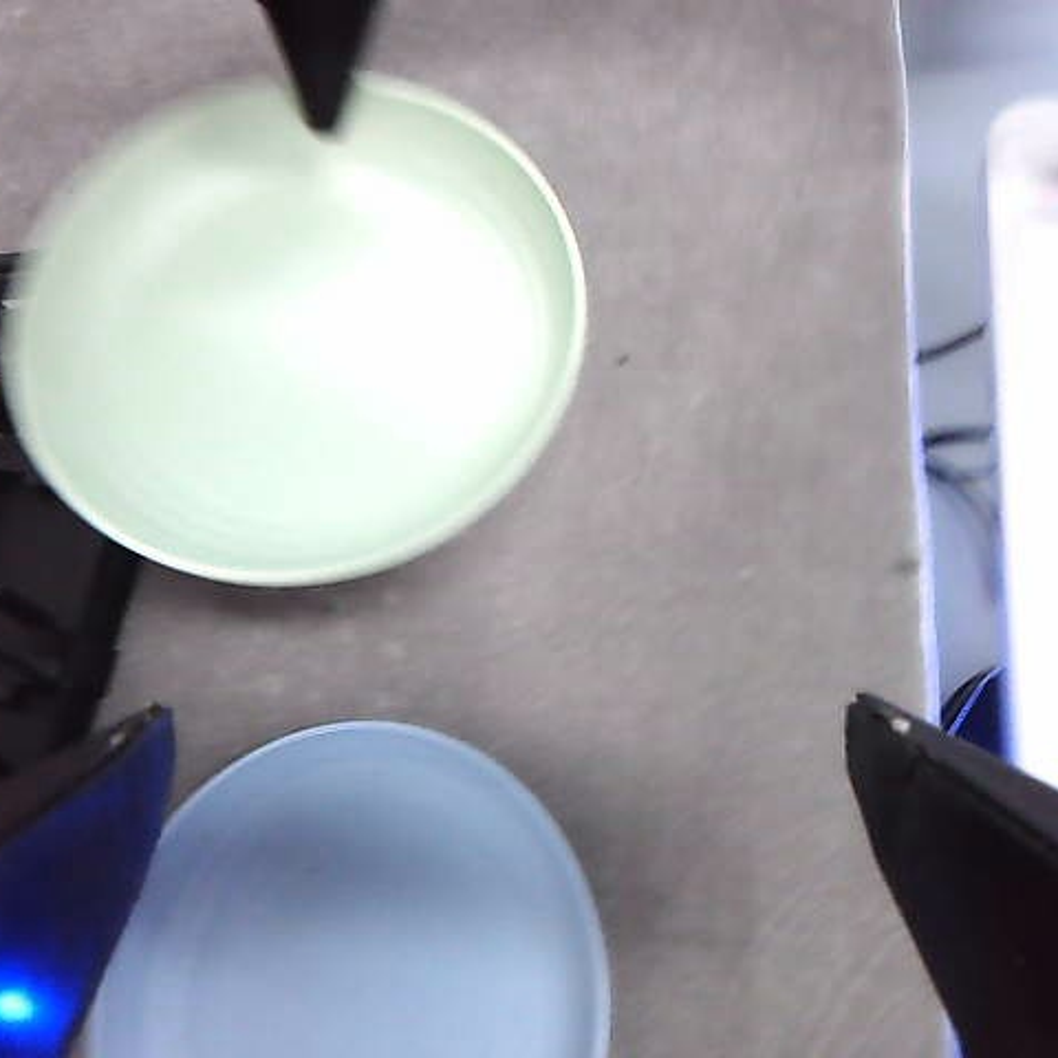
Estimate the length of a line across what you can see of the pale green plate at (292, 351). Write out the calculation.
Real size ~ 18.0 cm
Edge pixels: (285, 96), (303, 583)
Size in pixels = sqrt((303 - 285)**2 + (583 - 96)**2) = 487 px
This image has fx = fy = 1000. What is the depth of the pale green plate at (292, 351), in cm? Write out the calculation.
Depth = focal length * real size / size in pixels = 1000 * 18.0 / 487 = 37.0 cm
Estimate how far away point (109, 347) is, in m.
0.37
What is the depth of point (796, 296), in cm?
46.5
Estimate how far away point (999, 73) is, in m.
1.42
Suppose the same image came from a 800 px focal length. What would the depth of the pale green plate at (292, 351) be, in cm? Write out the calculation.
Depth = focal length * real size / size in pixels = 800 * 18.0 / 487 = 29.6 cm
